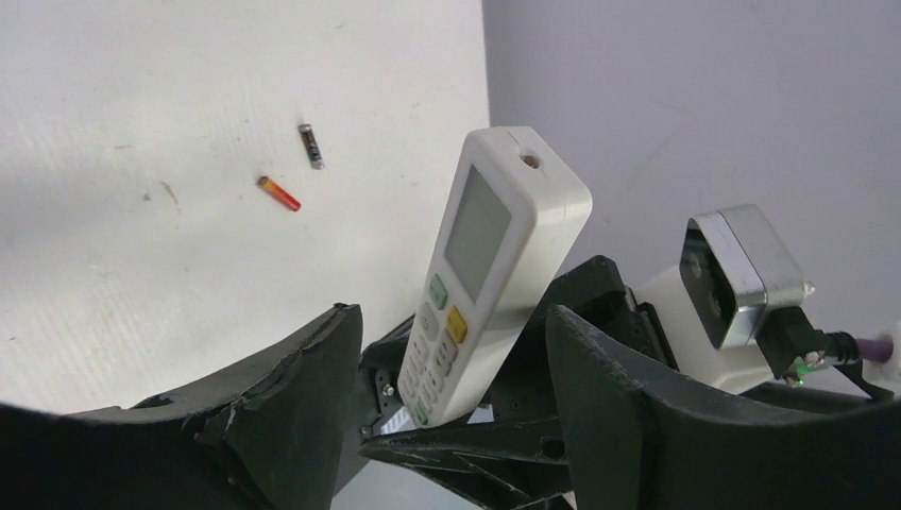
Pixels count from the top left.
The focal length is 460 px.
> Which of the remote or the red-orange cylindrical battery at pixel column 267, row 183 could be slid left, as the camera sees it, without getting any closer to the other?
The red-orange cylindrical battery.
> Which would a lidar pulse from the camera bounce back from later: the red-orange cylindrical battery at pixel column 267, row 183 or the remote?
The red-orange cylindrical battery.
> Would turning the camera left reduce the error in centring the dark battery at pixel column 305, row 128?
Yes.
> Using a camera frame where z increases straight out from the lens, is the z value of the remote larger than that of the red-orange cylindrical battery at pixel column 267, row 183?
No.
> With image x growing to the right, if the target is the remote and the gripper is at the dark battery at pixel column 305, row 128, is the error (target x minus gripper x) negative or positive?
Positive.
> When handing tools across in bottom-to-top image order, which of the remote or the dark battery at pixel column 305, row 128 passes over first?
The remote.
